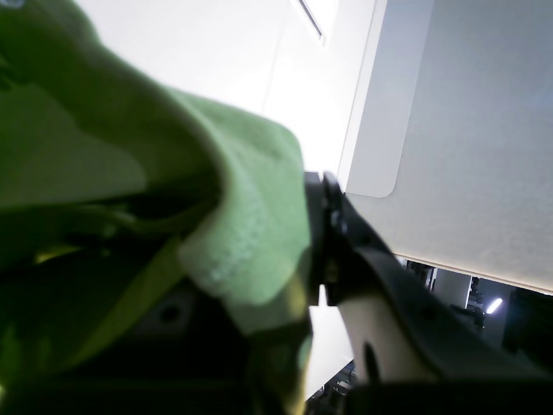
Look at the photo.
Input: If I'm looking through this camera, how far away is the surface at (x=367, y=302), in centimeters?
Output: 7.6 centimetres.
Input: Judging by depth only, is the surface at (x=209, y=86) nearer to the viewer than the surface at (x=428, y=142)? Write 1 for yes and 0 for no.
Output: 1
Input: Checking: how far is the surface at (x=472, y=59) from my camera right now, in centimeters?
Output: 52.5 centimetres.
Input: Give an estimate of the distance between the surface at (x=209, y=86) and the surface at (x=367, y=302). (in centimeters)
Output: 29.1 centimetres.
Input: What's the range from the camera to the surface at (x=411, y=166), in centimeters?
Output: 55.4 centimetres.
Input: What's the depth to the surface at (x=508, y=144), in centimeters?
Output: 48.0 centimetres.
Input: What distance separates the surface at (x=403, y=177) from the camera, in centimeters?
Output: 55.9 centimetres.
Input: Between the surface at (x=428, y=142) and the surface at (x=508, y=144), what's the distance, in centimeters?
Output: 12.4 centimetres.
